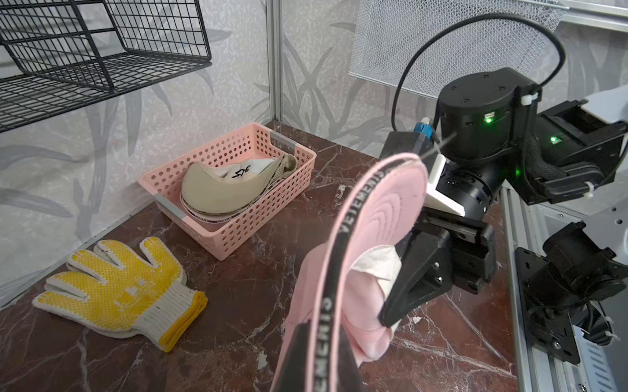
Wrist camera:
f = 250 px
Could you check if the surface at (443,303) is closer to the camera than 60 cm? Answer in JSON.
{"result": true}
I need to know if the surface at (134,101) is closer than 100 cm to the camera. Answer in JSON.
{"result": true}
dist the surface at (573,348) to the surface at (551,357)? Give it in cm. Answer in JSON.
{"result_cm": 3.7}
Calculate the distance from the surface at (490,288) to the surface at (443,303). Give it in cm. Answer in JSON.
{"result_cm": 10.7}
